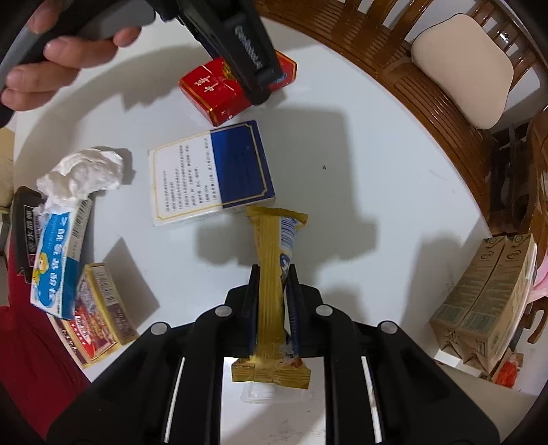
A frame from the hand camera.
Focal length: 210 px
the surface at (209,173) depth: 13 centimeters.
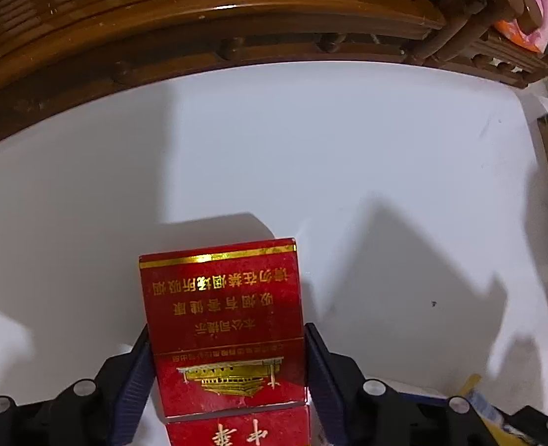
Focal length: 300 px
the surface at (95,256) depth: 11 centimeters.
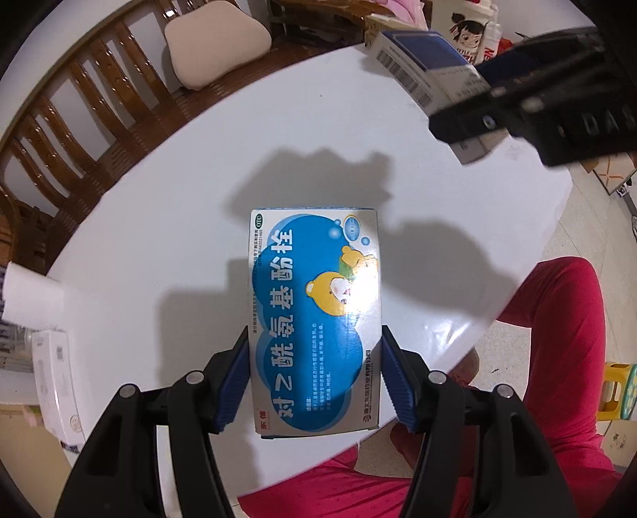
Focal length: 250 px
the surface at (251,361) depth: 10 centimeters.
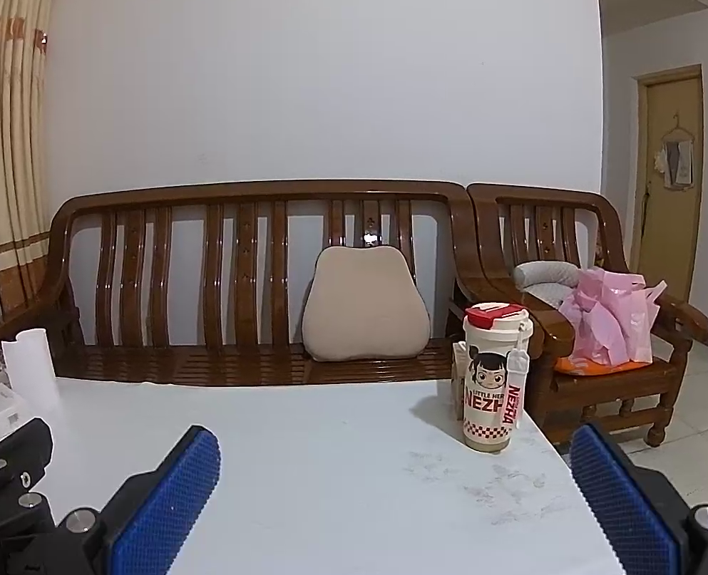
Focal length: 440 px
the surface at (395,482) depth: 49 centimeters.
